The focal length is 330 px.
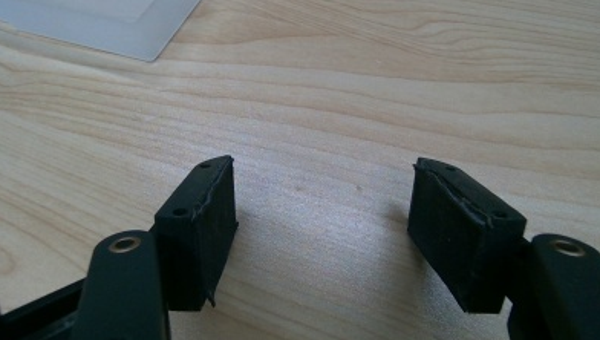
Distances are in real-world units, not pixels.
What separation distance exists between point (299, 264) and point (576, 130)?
12.0 cm

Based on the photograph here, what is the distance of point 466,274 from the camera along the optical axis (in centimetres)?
7.1

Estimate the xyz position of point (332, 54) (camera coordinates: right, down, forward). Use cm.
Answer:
(1.4, -5.1, 14.7)

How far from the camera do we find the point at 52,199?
0.366 ft

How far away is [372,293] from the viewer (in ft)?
0.326

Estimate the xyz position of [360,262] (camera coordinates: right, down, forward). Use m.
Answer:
(0.019, 0.029, 0.104)

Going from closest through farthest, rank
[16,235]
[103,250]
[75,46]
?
[103,250], [16,235], [75,46]

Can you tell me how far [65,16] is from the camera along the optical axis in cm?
15.6

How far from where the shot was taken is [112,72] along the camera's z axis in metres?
0.139

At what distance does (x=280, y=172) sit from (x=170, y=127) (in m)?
0.047

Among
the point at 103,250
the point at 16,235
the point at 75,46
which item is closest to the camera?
the point at 103,250

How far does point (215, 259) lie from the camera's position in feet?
0.249

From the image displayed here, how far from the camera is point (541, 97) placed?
138 millimetres

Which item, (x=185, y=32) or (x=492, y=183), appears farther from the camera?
(x=185, y=32)

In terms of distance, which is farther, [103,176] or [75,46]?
[75,46]

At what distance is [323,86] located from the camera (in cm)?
13.8

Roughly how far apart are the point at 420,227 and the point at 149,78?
0.119 metres

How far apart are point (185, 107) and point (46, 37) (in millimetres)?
80

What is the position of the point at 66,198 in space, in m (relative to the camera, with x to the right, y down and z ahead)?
(-0.080, 0.010, 0.112)

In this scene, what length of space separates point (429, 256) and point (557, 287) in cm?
4.0

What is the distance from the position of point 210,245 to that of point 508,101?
0.130 metres

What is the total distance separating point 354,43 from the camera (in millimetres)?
150
